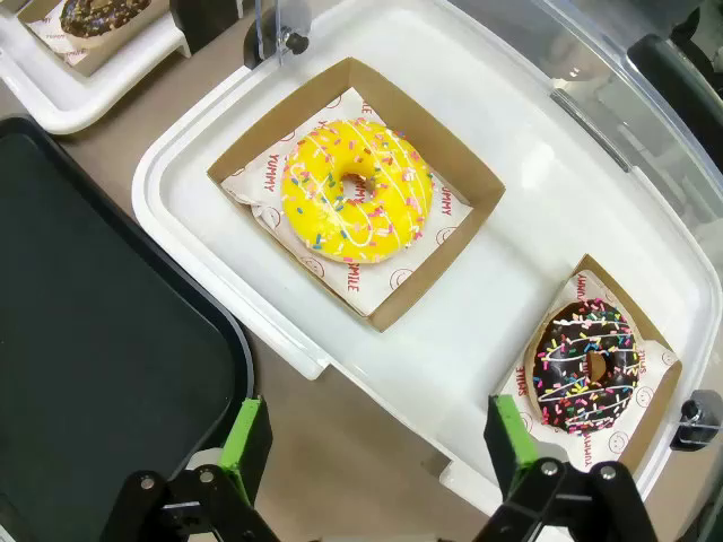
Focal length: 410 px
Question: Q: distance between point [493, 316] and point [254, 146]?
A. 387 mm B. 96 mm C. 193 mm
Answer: C

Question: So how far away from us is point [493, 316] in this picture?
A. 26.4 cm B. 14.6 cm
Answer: A

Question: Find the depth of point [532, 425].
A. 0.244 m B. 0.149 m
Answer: A

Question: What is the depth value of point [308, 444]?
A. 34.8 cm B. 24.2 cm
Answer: B

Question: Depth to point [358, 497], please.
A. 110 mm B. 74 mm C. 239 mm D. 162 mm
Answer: C

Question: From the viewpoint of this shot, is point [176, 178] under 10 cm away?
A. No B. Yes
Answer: A

